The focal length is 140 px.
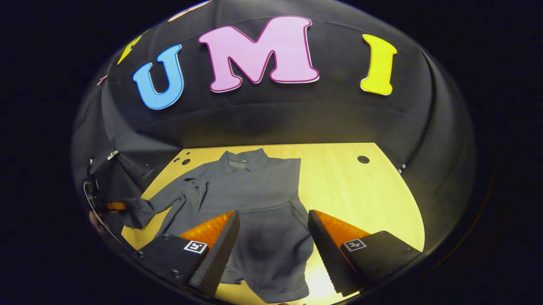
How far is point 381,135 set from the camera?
20.15 inches

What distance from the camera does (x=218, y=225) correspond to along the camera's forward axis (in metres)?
0.10

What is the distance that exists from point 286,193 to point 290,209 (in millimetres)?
63

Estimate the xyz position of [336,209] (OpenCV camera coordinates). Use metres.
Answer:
(0.177, 0.168, 0.318)

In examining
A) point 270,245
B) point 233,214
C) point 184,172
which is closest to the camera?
point 233,214

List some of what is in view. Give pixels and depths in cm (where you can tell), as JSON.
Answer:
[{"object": "wooden table", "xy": [365, 199], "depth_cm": 32.0}, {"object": "grey collared shirt", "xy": [254, 190], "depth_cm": 41.9}, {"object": "sleeve", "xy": [157, 205]}]

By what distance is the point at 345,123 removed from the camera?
49.5 cm

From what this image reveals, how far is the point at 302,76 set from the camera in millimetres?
355

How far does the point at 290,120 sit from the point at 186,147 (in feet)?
2.12

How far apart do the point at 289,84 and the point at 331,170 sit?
0.36m

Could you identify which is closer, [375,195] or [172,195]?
[375,195]

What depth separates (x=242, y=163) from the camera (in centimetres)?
55.5

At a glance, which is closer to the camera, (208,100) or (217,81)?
(217,81)

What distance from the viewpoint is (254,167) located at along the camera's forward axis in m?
0.53

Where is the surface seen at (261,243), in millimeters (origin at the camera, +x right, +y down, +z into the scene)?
(-27, 238, 261)

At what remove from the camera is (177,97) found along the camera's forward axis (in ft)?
1.31

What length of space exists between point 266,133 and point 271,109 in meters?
0.14

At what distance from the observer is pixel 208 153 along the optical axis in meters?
0.67
